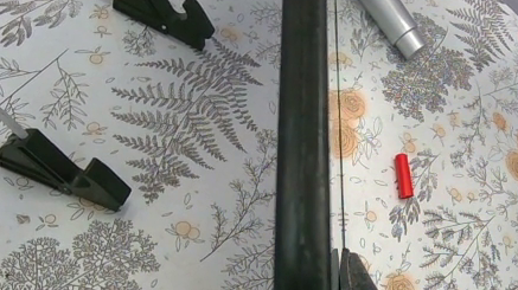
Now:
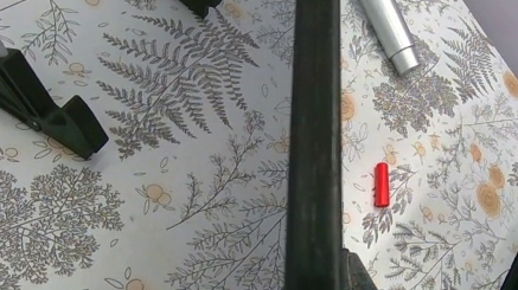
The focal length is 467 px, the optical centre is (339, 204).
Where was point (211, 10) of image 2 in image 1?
[207, 40]
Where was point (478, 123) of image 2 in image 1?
[498, 90]
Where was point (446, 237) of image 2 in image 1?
[478, 215]
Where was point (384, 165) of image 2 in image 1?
[403, 155]
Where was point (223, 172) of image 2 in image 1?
[244, 196]
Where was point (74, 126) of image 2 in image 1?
[97, 186]
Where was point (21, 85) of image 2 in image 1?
[45, 159]
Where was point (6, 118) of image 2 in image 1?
[40, 189]
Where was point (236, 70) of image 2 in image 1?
[241, 93]
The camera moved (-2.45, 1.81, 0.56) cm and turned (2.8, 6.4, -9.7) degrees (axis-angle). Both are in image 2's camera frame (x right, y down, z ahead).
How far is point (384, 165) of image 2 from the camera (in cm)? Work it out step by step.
In image 1: (403, 155)
Lens distortion: small
Without the rotation = (403, 155) rotated by (-2.8, -6.4, 9.7) degrees = (356, 185)
Parallax in x = 356 − 384 = -28 px
Pixels from centre = 356 − 339 = 17 px
Depth = (focal length × move right − pixels from centre × move ahead) / parallax = (467 × (-2.45) − 17 × 0.56) / (-28) = (-1144.15 − 9.52) / (-28) = -1153.67 / (-28) = 41.2 cm
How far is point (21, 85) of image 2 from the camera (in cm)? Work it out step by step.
In image 1: (45, 159)
Lens distortion: small
Without the rotation = (45, 159) rotated by (-2.8, -6.4, 9.7) degrees = (-20, 122)
Parallax in x = -20 − 21 = -41 px
Pixels from centre = -20 − 339 = -359 px
Depth = (focal length × move right − pixels from centre × move ahead) / parallax = (467 × (-2.45) − (-359) × 0.56) / (-41) = (-1144.15 − (-201.04)) / (-41) = -943.11 / (-41) = 23.0 cm
